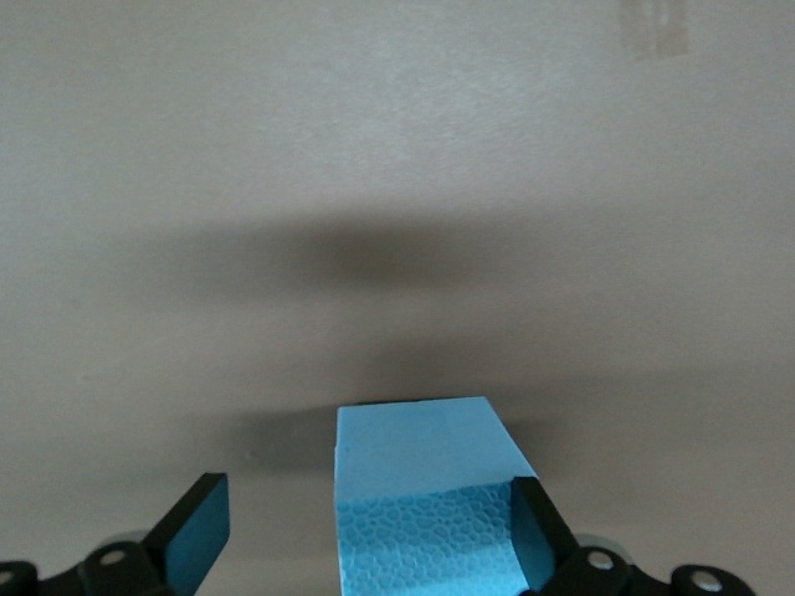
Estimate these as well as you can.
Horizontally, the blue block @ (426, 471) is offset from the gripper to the right.
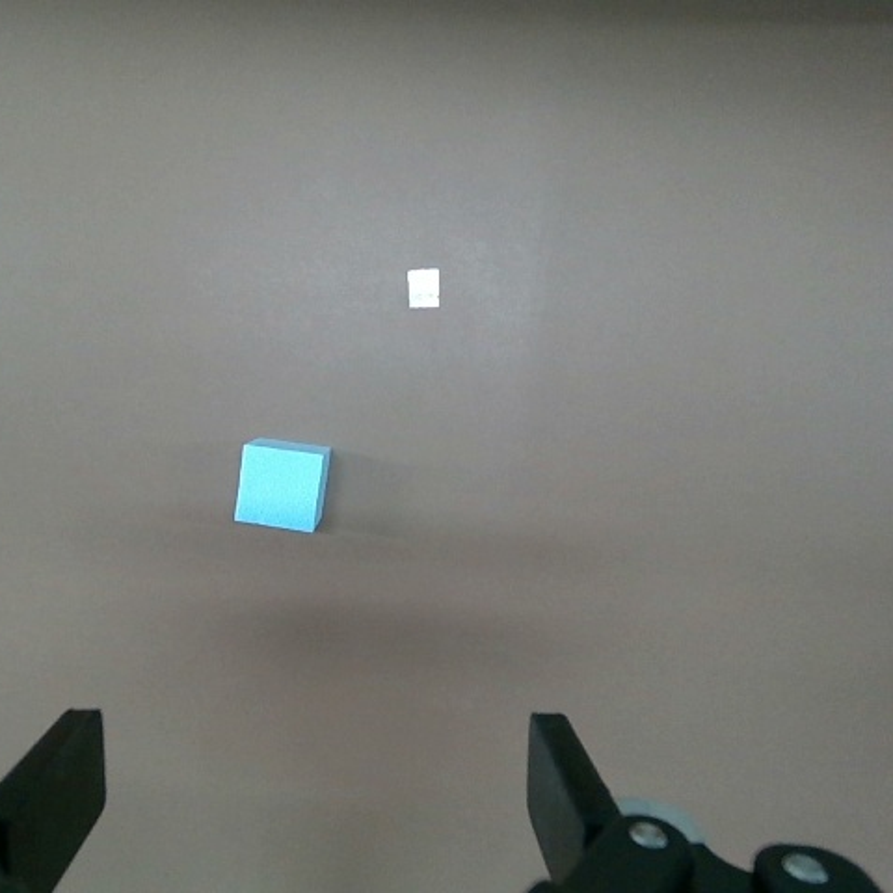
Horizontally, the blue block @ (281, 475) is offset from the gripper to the left.
